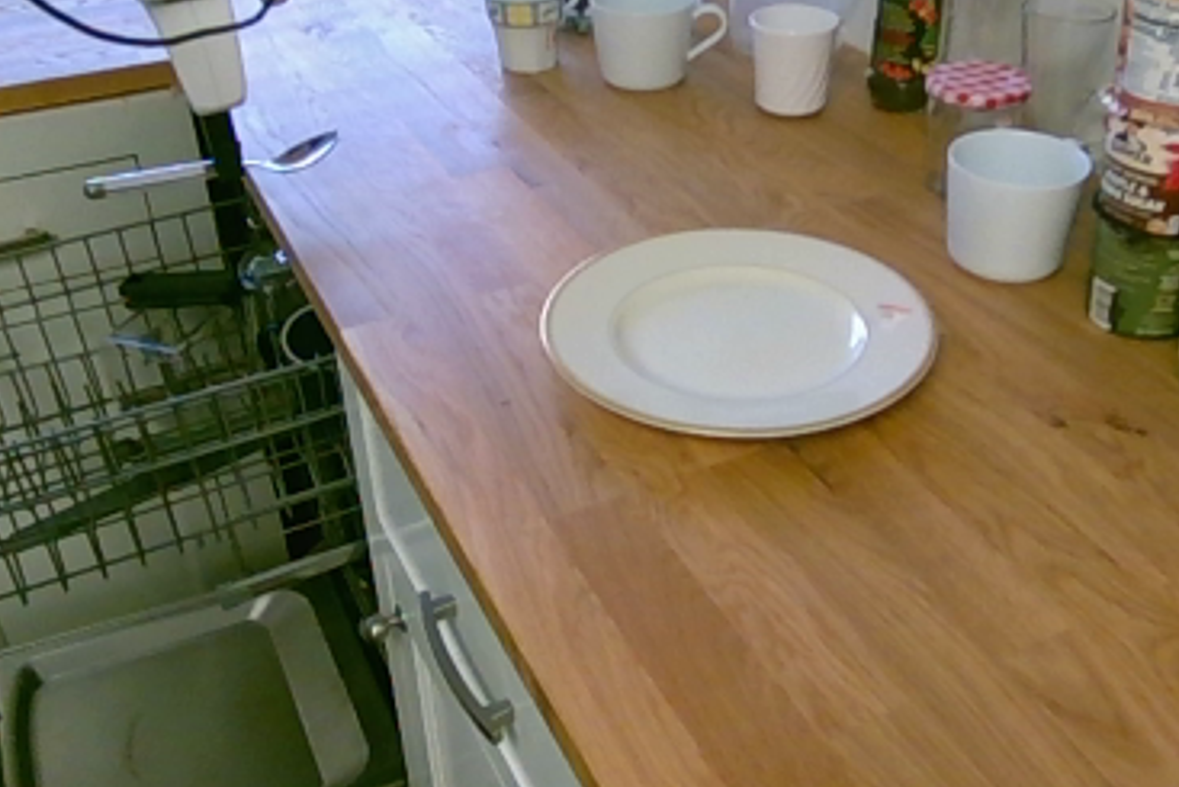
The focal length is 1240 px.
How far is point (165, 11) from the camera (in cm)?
80.7
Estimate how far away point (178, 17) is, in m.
0.808
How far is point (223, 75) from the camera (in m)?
0.833
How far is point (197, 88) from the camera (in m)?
0.830
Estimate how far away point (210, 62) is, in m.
0.825
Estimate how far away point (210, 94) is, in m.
0.836
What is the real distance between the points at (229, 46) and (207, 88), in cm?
3.2
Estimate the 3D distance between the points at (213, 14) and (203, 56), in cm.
2.8
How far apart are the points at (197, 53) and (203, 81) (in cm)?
2.0
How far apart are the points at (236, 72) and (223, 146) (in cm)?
13.0
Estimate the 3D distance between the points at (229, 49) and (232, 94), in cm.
3.1
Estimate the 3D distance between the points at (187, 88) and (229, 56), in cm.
3.5
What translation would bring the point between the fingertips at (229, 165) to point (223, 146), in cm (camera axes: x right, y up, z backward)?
0.4, 1.1, 2.5
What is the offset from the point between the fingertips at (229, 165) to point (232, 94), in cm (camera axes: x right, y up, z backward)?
5.1, 2.8, 13.4
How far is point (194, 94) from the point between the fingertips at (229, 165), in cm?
15.0
